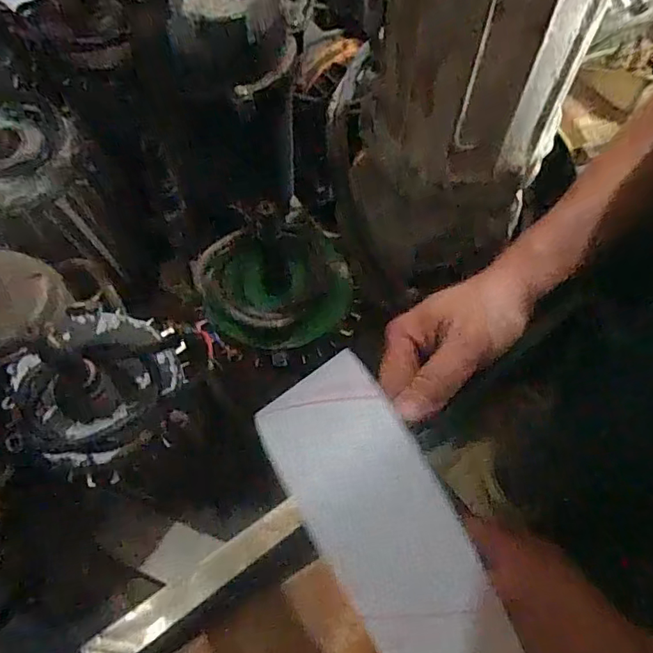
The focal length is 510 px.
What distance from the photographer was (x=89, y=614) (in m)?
0.464

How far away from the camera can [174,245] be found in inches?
25.52

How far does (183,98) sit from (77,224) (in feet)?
0.563

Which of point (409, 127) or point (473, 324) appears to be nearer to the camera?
point (473, 324)

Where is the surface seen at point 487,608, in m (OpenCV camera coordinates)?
(0.075, 0.131, 0.219)

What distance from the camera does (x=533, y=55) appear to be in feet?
1.268

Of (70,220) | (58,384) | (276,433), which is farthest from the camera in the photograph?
(70,220)

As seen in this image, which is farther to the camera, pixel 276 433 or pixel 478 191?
pixel 478 191

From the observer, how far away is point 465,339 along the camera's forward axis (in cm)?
29.2

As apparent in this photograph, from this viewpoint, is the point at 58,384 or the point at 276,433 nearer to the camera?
the point at 276,433

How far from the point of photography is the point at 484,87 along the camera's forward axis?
0.404m

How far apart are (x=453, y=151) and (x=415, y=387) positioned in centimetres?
24.5

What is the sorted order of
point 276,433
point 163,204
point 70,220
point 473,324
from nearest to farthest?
point 276,433
point 473,324
point 70,220
point 163,204

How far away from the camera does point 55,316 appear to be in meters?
0.474

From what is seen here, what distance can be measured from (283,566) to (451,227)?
0.359m

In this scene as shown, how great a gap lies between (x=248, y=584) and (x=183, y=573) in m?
0.208

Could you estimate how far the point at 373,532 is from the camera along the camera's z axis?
22.4 cm

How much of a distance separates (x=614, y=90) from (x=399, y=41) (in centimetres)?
26.6

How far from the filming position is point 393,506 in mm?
226

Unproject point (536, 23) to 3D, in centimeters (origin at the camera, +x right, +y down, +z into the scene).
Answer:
(13.8, -19.5, 36.7)

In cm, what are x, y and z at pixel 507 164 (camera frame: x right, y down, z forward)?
(15.7, -13.5, 46.4)

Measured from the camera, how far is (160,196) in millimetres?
610

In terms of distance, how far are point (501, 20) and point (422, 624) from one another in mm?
370
